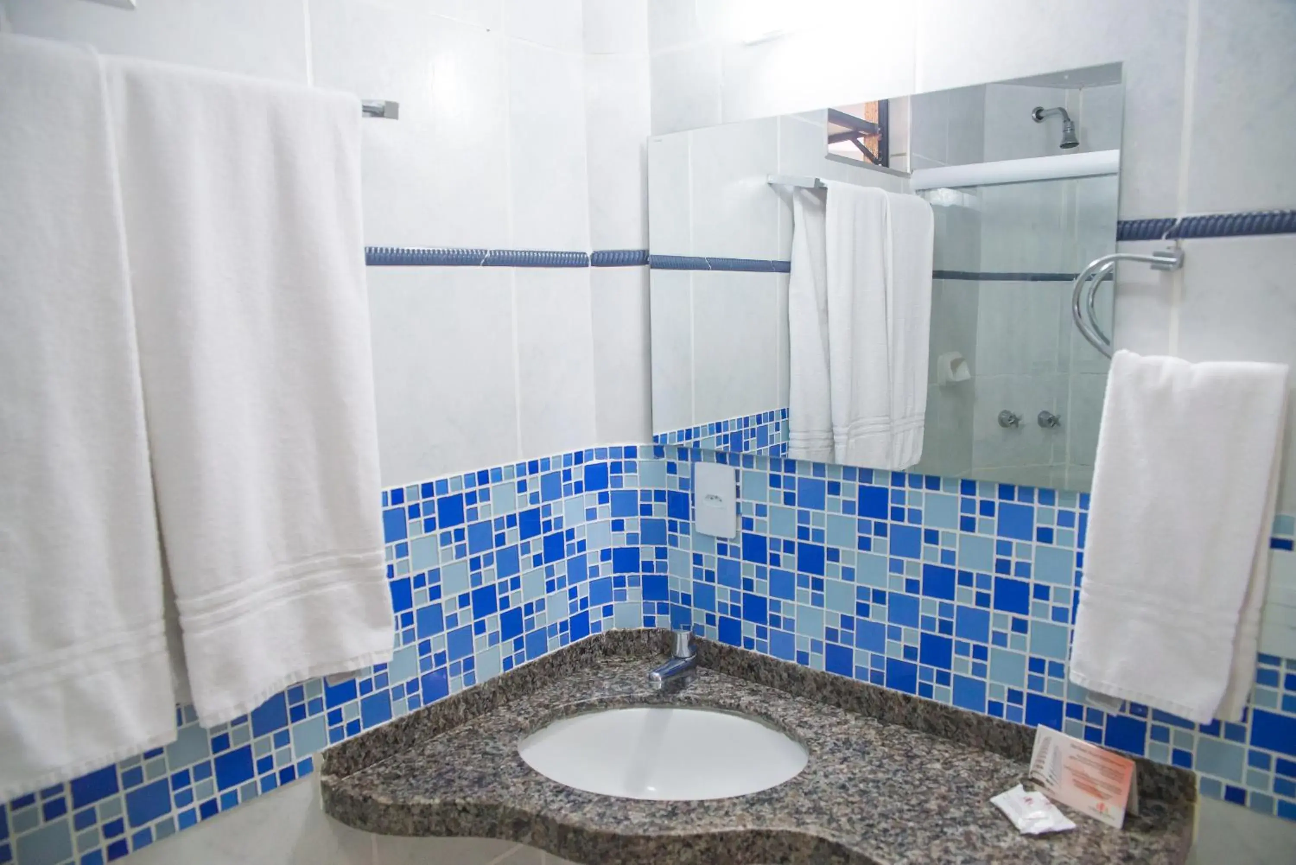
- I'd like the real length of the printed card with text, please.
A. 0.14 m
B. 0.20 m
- A. 0.14 m
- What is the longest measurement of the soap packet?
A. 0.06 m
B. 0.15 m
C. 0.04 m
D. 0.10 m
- D. 0.10 m
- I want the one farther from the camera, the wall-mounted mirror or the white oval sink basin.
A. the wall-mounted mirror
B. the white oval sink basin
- B. the white oval sink basin
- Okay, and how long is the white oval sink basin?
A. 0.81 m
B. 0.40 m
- B. 0.40 m
